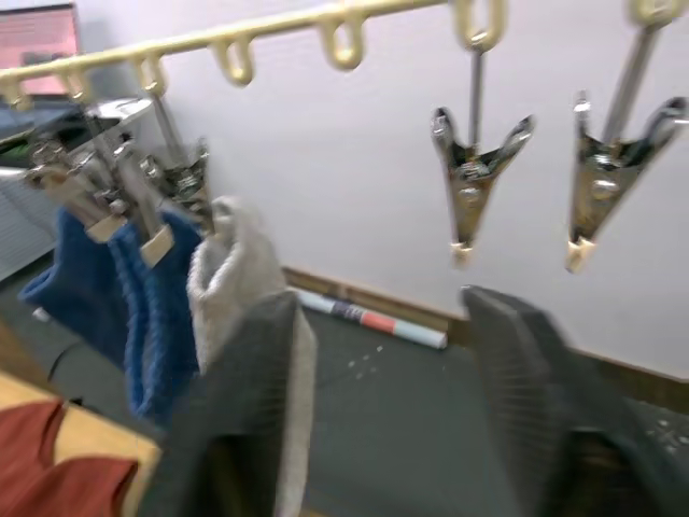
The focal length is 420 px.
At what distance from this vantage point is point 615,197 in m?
0.17

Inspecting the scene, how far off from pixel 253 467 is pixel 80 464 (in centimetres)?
31.3

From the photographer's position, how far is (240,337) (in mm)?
77

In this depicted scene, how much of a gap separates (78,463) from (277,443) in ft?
1.02

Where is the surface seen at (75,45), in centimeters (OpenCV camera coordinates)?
(-63.8, -49.5, 98.3)

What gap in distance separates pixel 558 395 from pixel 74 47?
1248 mm

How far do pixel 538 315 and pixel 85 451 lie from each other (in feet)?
1.15

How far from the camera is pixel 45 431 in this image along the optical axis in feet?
1.03

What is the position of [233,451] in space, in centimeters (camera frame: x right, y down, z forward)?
(-1.6, 2.9, 6.0)

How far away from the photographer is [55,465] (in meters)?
0.29

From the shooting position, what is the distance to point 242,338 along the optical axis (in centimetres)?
7.7

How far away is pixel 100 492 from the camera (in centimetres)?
28.6

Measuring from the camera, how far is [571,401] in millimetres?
64

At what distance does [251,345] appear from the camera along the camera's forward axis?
0.247 feet

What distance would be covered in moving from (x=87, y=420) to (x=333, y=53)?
33.4 centimetres

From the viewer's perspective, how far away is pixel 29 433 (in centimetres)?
31.3

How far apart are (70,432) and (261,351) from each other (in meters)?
0.34

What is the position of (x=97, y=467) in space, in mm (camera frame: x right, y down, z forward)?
(-177, 153, 296)
